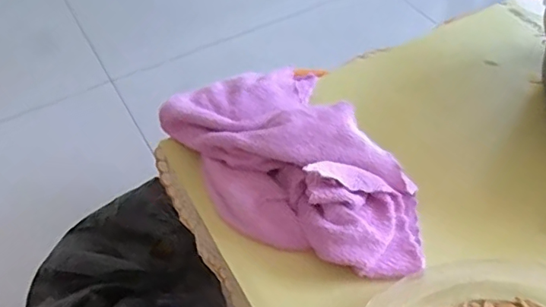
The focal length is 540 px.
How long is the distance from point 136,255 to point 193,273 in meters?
0.100

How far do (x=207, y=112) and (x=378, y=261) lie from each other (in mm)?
183

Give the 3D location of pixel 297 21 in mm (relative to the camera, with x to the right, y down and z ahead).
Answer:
(70, -371, 1526)

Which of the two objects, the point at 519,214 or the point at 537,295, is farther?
the point at 519,214

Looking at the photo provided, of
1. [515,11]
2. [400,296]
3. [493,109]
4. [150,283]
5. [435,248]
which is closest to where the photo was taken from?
[400,296]

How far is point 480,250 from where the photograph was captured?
15.29 inches

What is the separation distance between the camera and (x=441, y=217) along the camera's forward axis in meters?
0.408

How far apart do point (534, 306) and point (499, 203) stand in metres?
0.085

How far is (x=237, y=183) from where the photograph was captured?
42.0 cm

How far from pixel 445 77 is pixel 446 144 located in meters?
0.085

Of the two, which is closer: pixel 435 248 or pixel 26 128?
pixel 435 248

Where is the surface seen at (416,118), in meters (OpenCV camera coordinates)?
(0.122, -0.030, 0.461)

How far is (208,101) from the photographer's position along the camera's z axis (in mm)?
477

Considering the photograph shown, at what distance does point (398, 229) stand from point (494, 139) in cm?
13.0

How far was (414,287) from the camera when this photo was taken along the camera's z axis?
1.170ft

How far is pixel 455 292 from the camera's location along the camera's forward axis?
1.202 ft

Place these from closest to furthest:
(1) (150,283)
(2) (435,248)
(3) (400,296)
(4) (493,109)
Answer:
(3) (400,296)
(2) (435,248)
(4) (493,109)
(1) (150,283)

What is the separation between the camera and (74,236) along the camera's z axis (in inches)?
33.18

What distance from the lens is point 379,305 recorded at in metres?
0.348

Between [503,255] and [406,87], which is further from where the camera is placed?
[406,87]

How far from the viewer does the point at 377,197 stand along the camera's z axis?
1.302ft

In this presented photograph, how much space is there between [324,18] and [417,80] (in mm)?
1053

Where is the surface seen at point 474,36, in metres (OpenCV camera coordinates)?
(0.205, -0.120, 0.552)
